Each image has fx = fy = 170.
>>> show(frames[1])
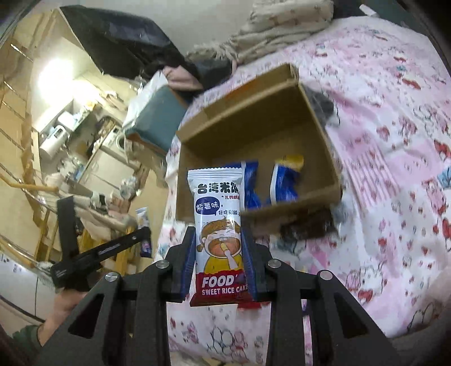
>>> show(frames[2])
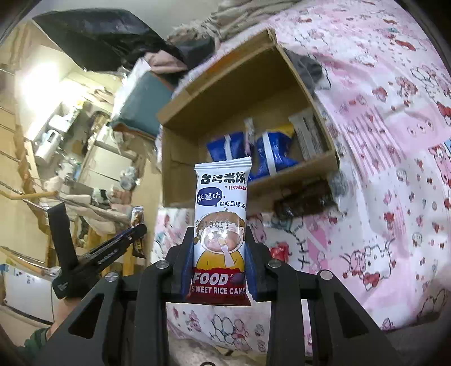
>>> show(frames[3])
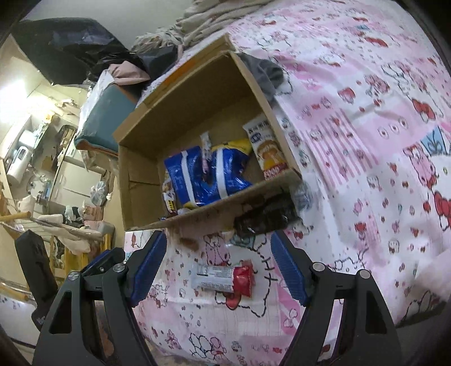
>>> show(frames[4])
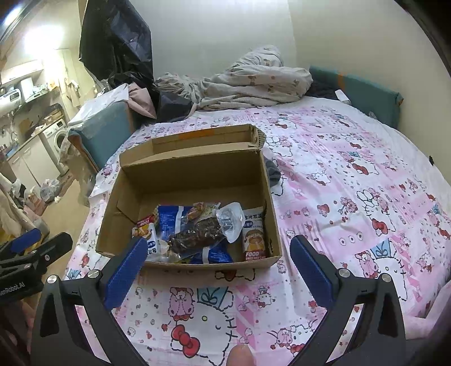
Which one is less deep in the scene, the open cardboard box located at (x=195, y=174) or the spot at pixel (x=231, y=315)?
It looks like the spot at pixel (x=231, y=315) is nearer.
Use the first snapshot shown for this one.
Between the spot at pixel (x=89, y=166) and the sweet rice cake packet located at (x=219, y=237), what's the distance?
Straight line: 278.3 cm.
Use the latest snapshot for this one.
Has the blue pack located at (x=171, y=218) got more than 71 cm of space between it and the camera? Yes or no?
No.
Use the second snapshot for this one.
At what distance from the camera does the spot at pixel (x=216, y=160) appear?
Close to 30.9 cm.
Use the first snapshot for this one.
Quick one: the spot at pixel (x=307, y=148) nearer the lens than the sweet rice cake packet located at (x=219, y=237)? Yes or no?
No.
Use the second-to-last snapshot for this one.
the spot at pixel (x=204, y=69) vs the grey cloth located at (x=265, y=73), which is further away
My answer is the grey cloth located at (x=265, y=73).
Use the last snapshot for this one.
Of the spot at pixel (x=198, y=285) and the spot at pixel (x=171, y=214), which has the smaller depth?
The spot at pixel (x=198, y=285).
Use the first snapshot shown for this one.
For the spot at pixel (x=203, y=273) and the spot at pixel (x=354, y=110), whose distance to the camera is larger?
The spot at pixel (x=354, y=110) is the more distant one.
